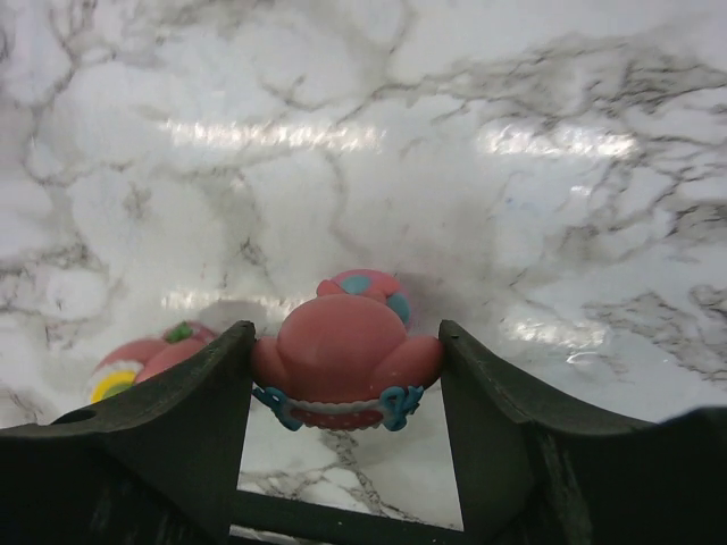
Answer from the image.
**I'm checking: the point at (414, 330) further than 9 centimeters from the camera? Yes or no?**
yes

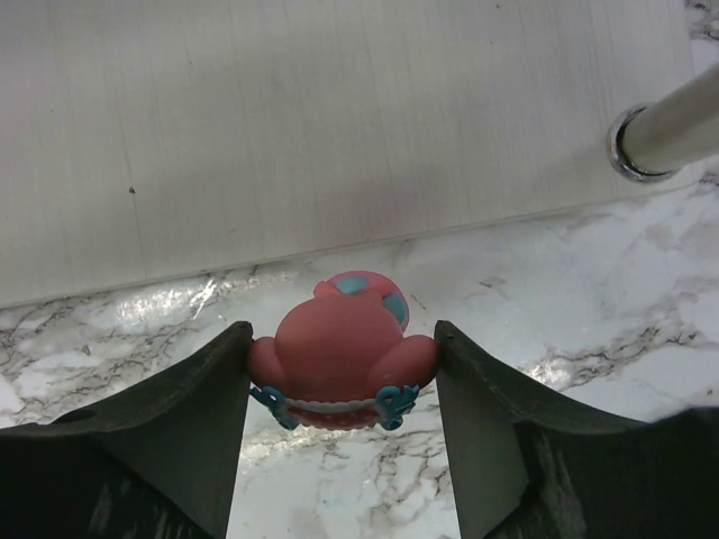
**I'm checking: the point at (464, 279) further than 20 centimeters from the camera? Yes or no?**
yes

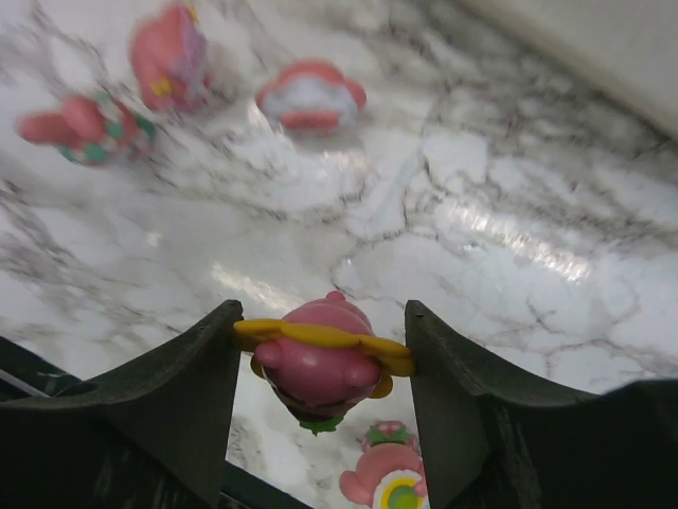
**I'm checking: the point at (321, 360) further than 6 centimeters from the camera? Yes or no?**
yes

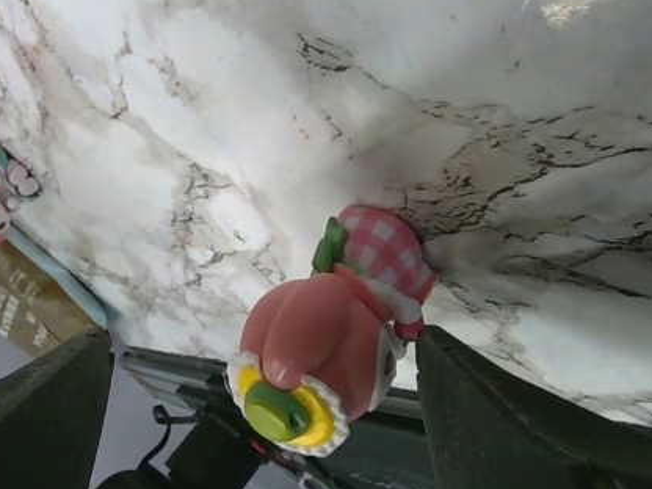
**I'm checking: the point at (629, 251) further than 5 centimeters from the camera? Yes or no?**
yes

